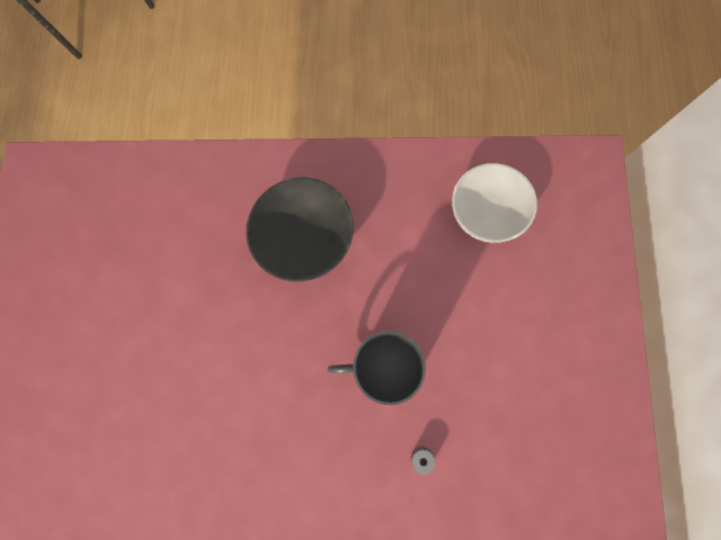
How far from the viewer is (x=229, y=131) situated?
168.9 centimetres

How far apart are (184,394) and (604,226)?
0.650 m

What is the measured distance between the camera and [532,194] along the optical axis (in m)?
0.589

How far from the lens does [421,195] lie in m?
0.635

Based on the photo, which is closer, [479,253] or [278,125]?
[479,253]

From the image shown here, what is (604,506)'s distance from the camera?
0.535 m

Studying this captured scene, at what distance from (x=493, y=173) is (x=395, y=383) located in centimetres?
33.2

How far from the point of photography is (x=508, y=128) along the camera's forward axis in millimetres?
1615

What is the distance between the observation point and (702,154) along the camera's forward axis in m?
0.549

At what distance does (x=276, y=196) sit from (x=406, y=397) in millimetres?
335

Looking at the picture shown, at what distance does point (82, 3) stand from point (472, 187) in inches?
84.56

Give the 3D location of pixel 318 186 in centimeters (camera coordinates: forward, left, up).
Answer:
(60.4, 6.1, 12.1)

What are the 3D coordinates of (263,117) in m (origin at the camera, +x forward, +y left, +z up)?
(1.692, 0.393, 0.615)

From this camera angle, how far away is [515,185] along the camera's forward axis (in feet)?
1.999

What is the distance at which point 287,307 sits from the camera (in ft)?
2.011

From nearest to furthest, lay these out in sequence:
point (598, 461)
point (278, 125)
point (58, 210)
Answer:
point (598, 461)
point (58, 210)
point (278, 125)

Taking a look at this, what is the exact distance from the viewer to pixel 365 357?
58.8 cm

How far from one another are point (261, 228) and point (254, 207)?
1.39 inches

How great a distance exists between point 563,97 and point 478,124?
0.348m

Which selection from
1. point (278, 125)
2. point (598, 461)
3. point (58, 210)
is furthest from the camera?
point (278, 125)

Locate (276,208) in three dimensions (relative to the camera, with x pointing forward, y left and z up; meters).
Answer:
(0.623, 0.124, 0.091)

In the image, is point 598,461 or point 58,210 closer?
point 598,461

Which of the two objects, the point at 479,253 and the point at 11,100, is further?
the point at 11,100
